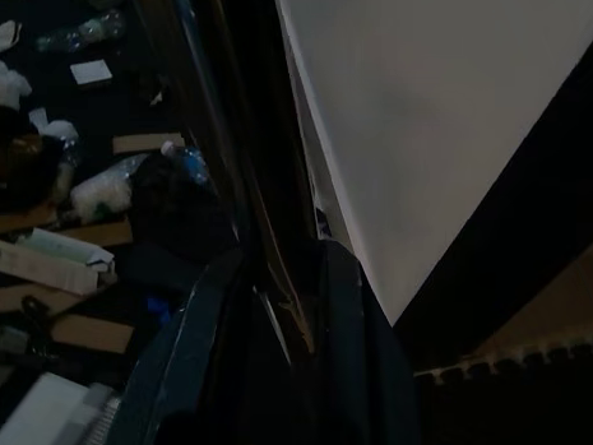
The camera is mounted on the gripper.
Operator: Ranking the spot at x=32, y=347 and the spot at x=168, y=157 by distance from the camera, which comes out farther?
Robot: spot at x=168, y=157
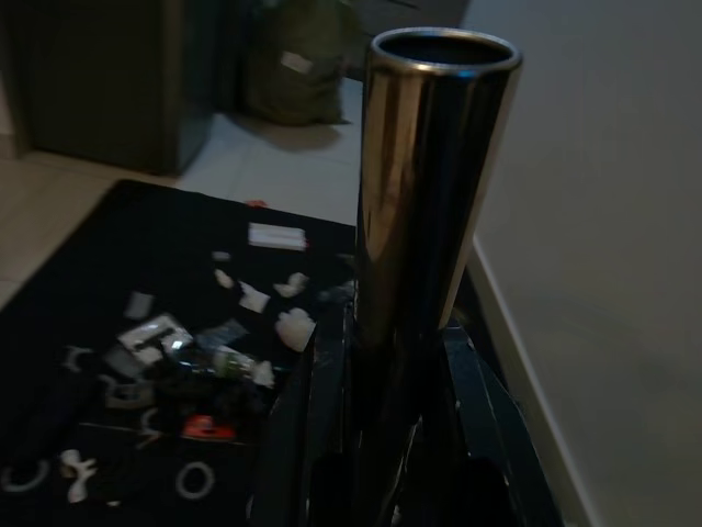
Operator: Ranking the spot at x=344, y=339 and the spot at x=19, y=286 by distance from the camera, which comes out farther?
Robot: spot at x=19, y=286
